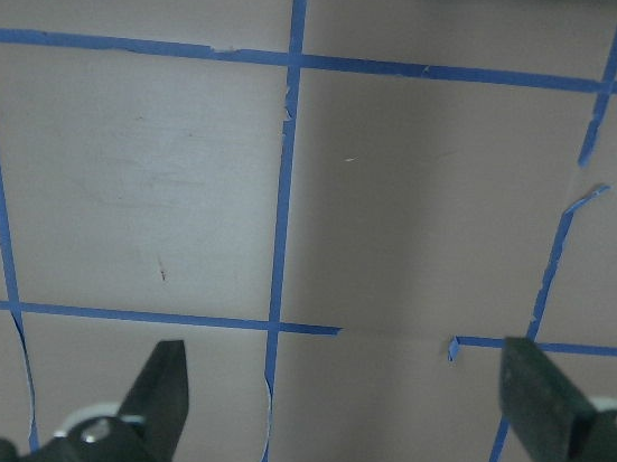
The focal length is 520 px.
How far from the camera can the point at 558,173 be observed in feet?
1.40

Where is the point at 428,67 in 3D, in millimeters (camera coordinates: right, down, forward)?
(91, -124, 395)

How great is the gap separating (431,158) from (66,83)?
11.47 inches

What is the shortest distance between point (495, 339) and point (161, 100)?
1.186ft

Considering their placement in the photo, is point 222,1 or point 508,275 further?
point 508,275

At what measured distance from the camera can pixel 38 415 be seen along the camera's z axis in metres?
0.53

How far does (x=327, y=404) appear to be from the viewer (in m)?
0.52

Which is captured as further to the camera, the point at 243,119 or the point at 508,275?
the point at 508,275

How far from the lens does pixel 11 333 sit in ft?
1.61

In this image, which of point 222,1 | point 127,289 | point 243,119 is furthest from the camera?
point 127,289

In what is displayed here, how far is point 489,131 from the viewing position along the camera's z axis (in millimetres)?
414

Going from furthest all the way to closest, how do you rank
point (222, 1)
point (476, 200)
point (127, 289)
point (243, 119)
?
point (127, 289) > point (476, 200) > point (243, 119) > point (222, 1)

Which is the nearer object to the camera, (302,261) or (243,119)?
(243,119)

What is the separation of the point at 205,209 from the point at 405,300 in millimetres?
195

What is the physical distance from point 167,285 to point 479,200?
0.28 meters

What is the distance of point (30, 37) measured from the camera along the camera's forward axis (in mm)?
387

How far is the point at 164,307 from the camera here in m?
0.48

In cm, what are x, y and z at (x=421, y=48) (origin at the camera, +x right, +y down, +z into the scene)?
(8.4, -13.6, 39.0)

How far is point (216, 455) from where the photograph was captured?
548 millimetres

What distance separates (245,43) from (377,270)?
0.22 metres

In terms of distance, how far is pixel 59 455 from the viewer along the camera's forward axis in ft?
0.31

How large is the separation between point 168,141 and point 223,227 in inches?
3.31

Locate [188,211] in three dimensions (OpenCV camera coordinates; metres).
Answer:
(-0.101, -0.016, 0.439)
